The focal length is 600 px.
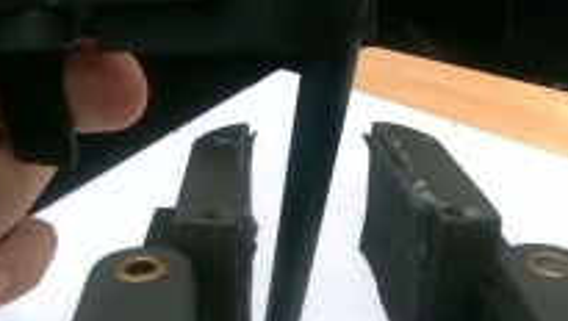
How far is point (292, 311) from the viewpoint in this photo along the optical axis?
0.370 ft

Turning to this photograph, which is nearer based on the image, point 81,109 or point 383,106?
point 81,109

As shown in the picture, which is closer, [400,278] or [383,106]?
[400,278]

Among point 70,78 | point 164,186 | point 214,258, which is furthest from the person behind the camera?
point 164,186

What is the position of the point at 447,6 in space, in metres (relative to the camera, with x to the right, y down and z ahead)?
(0.380, -0.357, 1.435)

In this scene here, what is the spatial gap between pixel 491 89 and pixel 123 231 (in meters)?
0.317

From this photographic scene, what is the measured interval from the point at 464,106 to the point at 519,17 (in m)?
1.027

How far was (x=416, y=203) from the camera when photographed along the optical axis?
0.280ft

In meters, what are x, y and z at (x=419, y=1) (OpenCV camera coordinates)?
(0.321, -0.376, 1.457)

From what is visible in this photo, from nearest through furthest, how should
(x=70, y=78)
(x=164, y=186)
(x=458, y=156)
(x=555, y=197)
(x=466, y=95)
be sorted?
(x=70, y=78), (x=555, y=197), (x=458, y=156), (x=164, y=186), (x=466, y=95)

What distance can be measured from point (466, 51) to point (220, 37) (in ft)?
4.873

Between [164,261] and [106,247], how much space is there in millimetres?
359

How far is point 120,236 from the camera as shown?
1.366 feet

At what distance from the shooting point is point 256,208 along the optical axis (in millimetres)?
408

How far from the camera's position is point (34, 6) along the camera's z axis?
8.4cm

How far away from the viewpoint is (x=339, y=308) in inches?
12.70

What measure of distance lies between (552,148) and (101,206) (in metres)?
0.330

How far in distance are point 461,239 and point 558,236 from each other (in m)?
0.282

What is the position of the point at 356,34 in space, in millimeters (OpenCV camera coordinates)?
(10, -17, 84)

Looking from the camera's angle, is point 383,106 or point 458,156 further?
point 383,106

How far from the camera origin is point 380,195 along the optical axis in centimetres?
10.2

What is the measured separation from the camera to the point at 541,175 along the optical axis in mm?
375

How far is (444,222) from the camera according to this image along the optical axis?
0.079 m
